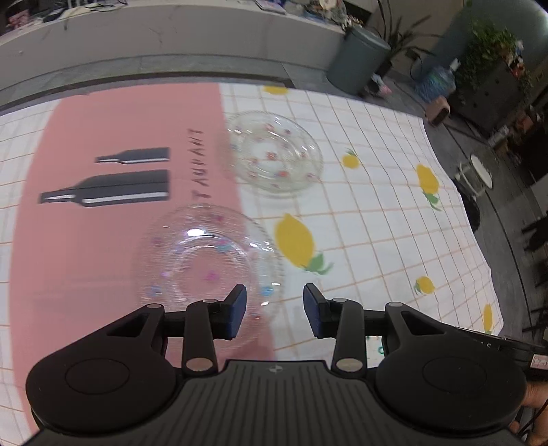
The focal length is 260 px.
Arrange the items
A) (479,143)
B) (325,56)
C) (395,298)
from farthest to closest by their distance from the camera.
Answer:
(479,143) > (325,56) > (395,298)

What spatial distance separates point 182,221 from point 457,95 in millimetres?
2687

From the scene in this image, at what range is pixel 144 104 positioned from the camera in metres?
0.32

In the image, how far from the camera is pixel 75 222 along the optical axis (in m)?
0.22

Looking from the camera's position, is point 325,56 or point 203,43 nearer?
point 203,43

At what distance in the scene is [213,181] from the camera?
0.968 feet

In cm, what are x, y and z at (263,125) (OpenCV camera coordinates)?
(-1.8, -15.9, 36.5)

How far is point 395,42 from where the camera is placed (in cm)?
122.9

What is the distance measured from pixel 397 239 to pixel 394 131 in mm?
294

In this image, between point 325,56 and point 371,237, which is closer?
point 371,237

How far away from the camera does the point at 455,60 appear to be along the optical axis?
1.45 metres

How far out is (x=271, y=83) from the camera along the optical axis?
3.653 ft

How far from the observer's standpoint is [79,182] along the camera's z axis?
0.24 m

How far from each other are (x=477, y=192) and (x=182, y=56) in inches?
75.87

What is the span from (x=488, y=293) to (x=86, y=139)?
0.77 metres

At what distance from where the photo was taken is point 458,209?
1.555 ft

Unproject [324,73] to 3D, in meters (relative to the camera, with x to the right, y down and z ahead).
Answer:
(0.302, -0.967, 1.350)

